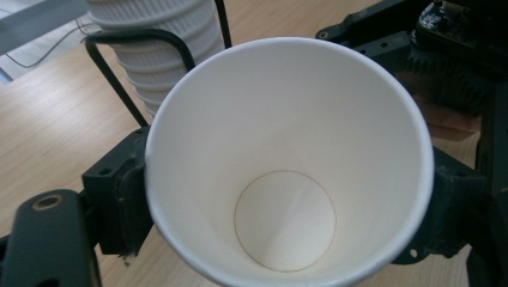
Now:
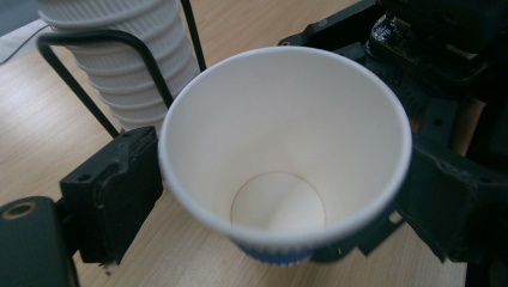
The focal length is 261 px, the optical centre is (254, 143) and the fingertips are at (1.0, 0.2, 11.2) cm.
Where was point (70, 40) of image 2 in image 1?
[115, 39]
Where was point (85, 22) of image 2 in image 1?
[131, 22]
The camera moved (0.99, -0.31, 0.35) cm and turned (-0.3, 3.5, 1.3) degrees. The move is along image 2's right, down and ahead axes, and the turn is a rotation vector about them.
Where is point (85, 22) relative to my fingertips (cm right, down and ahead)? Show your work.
Match in image 1: (131, 22)
Lens distortion: small
With the camera's turn undone = (131, 22) rotated by (0.3, -3.5, -1.3) degrees = (108, 20)
Parallax in x = 108 - 85 = 23 px
Pixels from centre = 108 - 254 = -146 px
Depth = (focal length * move right - pixels from centre * move ahead) / parallax = (261 * 0.99 - (-146) * 0.35) / 23 = (258.39 - (-51.1)) / 23 = 309.49 / 23 = 13.5 cm
Right of the camera: about -8.9 cm
Down from the camera: about -6.3 cm
From the fingertips = (right, down, depth) - fingertips = (-8.9, -6.3, 13.5) - (1.0, 0.2, 11.2) = (-9.9, -6.5, 2.3) cm
If I closed now, would that point be between the fingertips? no
